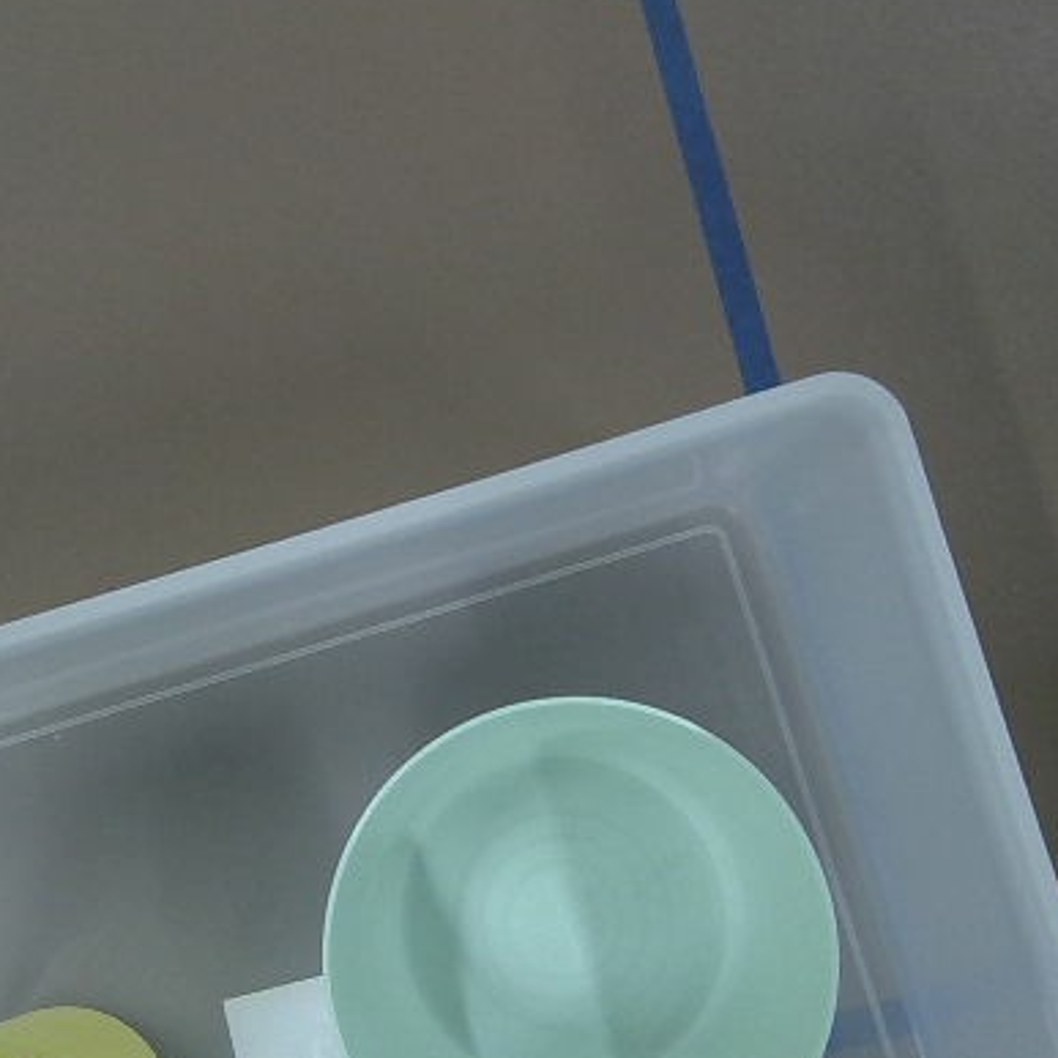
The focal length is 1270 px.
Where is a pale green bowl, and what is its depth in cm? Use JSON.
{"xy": [580, 950], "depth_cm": 34.0}
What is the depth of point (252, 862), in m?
0.345
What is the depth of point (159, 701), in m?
0.349
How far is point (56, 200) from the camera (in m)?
0.360
